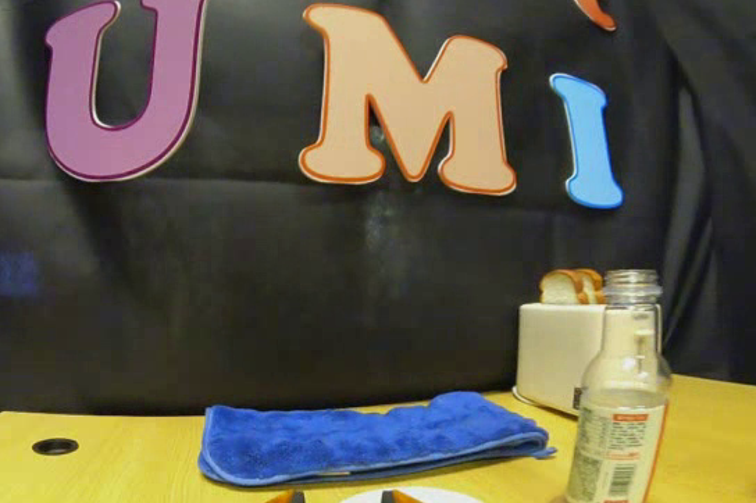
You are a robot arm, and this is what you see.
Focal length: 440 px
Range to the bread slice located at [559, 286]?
54.2 centimetres
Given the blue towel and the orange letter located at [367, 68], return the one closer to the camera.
the blue towel
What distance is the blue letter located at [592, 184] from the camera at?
65.0 centimetres
